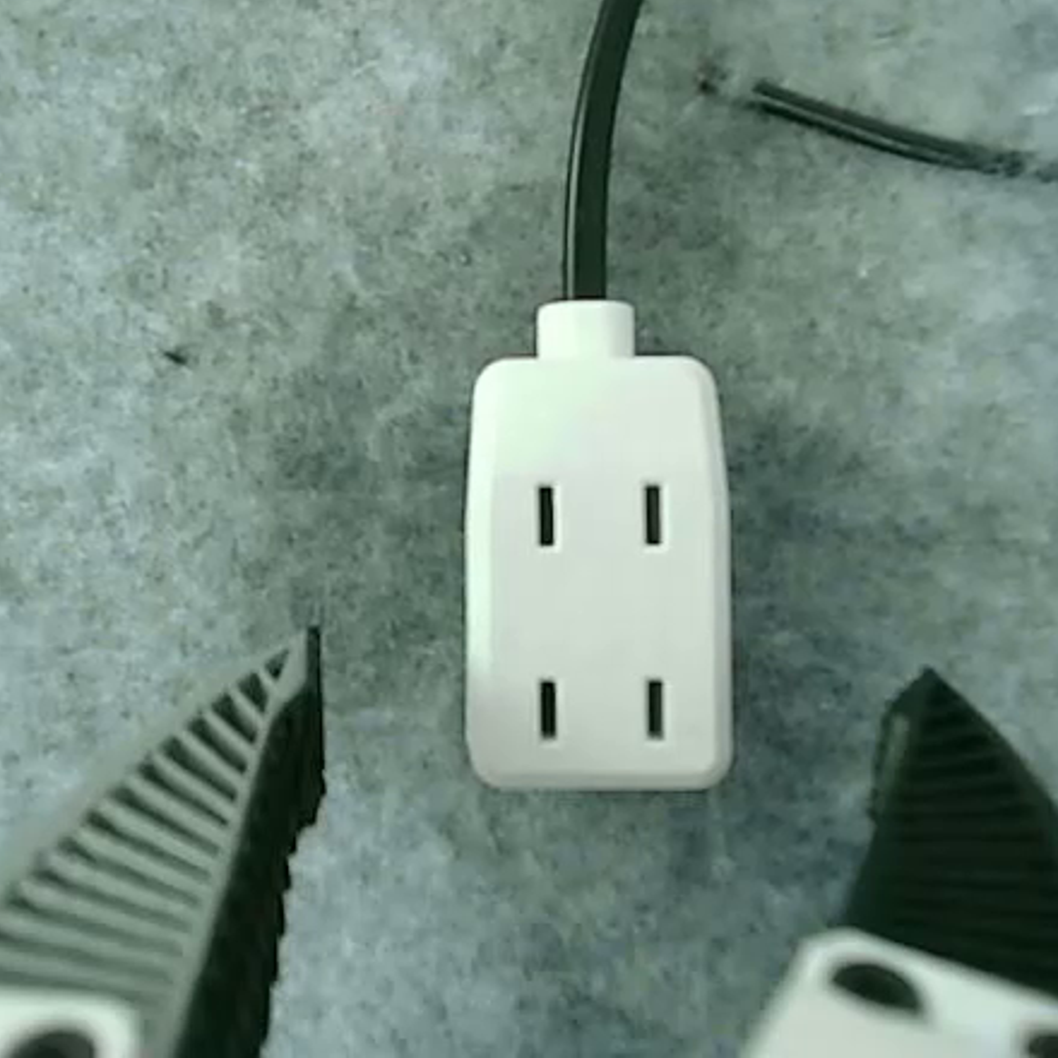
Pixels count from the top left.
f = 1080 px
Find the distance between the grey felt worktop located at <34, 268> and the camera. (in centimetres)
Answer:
14.5
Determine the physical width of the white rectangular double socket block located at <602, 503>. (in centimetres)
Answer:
2.7
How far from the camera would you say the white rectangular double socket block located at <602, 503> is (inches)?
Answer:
4.5
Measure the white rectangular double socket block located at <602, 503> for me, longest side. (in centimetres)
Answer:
5.2
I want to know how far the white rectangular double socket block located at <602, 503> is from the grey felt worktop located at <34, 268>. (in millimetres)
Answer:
83
